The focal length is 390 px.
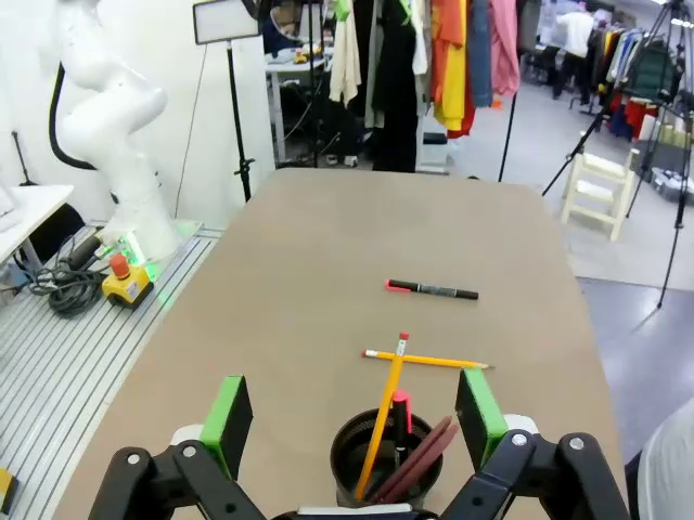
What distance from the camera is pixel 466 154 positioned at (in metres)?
3.180

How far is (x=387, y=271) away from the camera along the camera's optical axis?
0.587 m

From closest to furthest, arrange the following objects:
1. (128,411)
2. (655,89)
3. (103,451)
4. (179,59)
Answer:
(103,451) → (128,411) → (179,59) → (655,89)

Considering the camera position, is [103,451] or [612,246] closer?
[103,451]

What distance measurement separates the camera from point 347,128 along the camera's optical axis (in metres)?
2.864

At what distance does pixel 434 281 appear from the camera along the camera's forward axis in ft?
1.857

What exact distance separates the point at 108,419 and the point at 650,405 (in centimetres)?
189.2

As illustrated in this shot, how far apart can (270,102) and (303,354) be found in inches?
107.22

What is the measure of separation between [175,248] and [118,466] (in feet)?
2.748

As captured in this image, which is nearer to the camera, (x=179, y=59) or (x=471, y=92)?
(x=179, y=59)

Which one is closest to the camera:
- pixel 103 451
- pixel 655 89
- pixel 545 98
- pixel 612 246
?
pixel 103 451

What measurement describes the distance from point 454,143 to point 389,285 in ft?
10.416

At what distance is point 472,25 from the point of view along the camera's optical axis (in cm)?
135.6

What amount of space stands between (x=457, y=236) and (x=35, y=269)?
1.358 m

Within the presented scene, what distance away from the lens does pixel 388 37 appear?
4.895 ft

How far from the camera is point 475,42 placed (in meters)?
1.385

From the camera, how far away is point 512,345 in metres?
0.467

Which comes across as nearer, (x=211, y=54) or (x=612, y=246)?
(x=211, y=54)

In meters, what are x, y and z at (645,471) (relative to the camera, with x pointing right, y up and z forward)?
(0.395, -0.267, 0.362)

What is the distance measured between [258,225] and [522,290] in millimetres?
458

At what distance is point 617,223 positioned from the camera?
7.172 feet

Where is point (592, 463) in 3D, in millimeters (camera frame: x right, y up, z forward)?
(64, -50, 80)

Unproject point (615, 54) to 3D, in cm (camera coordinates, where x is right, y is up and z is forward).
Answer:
(315.5, 254.6, 335.7)
